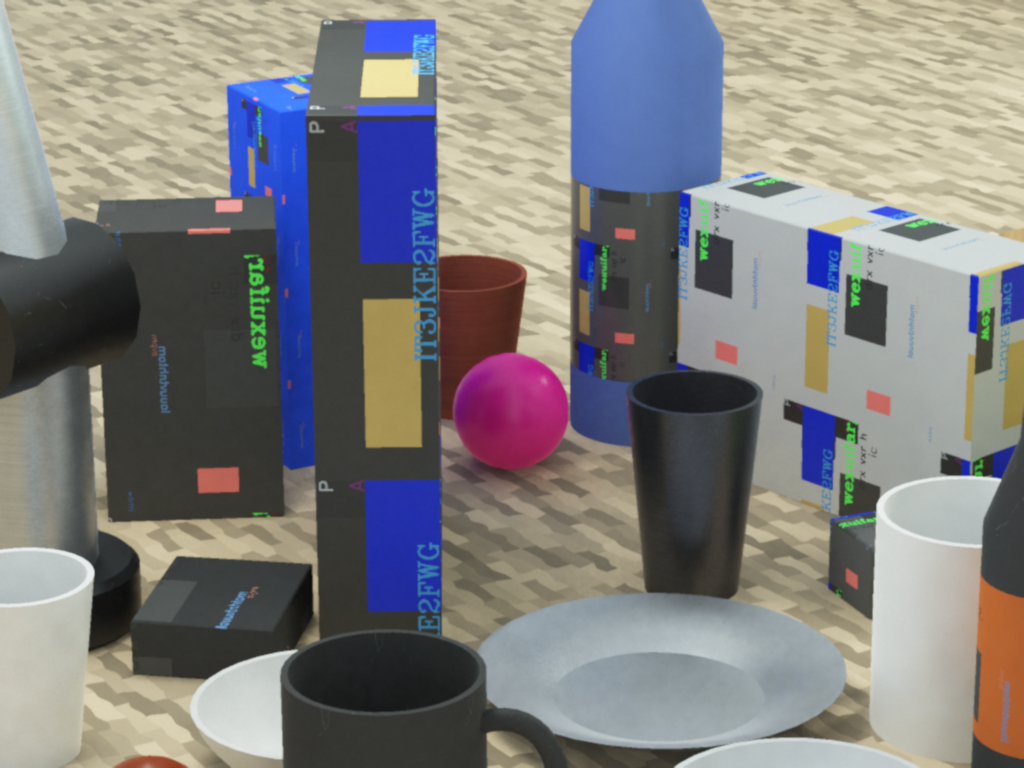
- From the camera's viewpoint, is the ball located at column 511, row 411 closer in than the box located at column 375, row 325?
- No.
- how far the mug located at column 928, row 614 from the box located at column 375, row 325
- Approximately 0.30 meters.
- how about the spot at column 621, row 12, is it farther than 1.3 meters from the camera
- Yes.
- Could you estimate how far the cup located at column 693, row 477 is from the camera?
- Approximately 1.60 meters.
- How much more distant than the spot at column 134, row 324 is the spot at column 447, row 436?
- Approximately 0.30 meters.
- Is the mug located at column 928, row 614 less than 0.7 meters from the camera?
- No.
